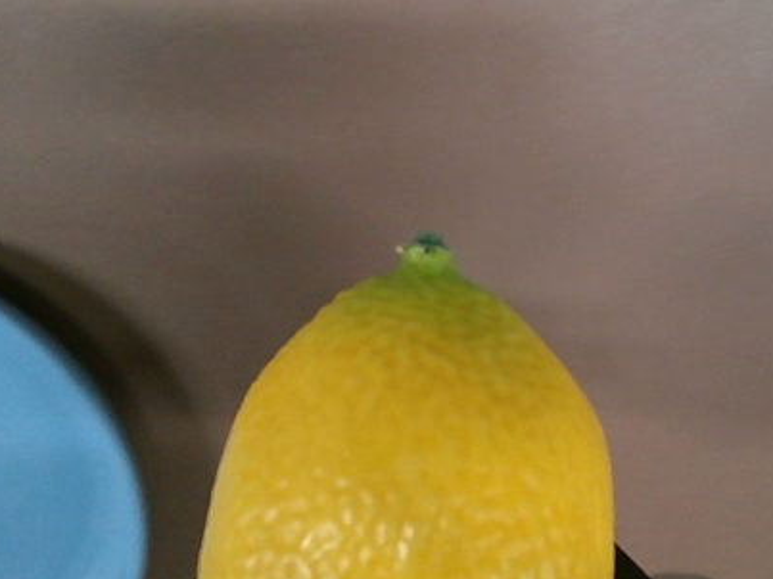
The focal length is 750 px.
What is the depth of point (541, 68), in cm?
23.4
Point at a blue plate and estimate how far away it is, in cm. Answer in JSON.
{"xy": [4, 495], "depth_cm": 27.4}
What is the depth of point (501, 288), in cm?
25.6
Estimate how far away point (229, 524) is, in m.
0.095
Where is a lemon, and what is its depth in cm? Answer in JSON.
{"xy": [409, 541], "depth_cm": 8.6}
